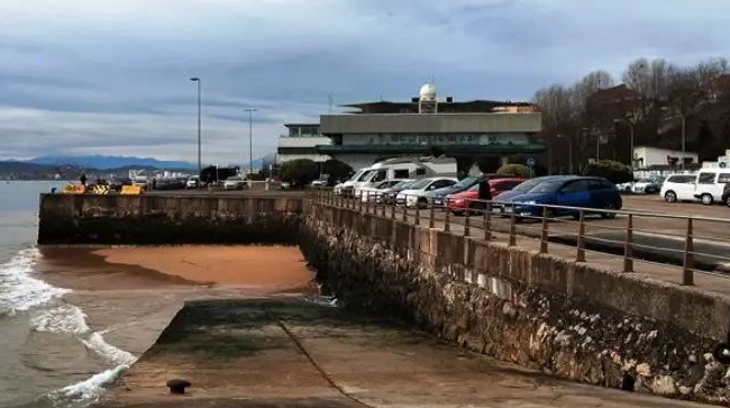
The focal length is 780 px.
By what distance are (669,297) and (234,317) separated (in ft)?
35.9

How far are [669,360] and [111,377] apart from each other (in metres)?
9.14

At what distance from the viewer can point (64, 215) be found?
4665 centimetres

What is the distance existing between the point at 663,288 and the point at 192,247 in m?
37.3

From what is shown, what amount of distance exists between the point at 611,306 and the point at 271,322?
8.90 meters

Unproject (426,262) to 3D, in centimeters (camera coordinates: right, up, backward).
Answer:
(138, -132, -1787)

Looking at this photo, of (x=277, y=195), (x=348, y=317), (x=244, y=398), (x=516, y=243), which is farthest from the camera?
(x=277, y=195)

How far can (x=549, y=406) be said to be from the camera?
8467 mm

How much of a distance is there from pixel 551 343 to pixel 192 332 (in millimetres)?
7378

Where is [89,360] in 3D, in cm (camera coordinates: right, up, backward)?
(-553, -313, -1555)

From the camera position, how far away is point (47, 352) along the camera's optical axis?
53.8 ft

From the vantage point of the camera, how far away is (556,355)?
1132cm

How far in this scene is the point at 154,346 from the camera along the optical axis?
45.3 feet

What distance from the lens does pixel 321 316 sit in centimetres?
1861

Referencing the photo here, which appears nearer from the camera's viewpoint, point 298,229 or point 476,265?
point 476,265

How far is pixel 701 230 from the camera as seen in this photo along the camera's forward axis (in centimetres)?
1918

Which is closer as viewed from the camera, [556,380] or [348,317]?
[556,380]

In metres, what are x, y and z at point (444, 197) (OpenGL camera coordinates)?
(3.01, 0.26, -29.93)

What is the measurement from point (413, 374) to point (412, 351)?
2416mm

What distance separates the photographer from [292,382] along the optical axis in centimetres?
1100

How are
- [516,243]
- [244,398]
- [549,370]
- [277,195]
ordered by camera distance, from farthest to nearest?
[277,195], [516,243], [549,370], [244,398]

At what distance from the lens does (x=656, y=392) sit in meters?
8.99

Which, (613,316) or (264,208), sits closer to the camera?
(613,316)
